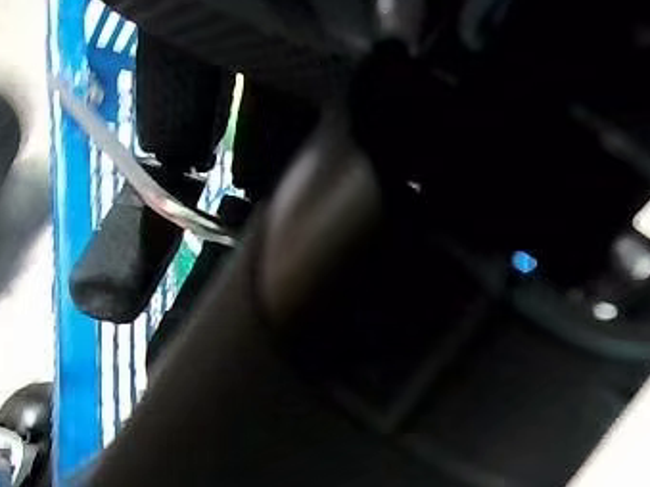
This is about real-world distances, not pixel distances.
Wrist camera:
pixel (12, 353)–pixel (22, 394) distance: 3cm
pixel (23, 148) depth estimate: 54cm
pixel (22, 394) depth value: 48cm
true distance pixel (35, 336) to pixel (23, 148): 16cm
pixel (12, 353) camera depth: 49cm
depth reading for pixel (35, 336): 50cm
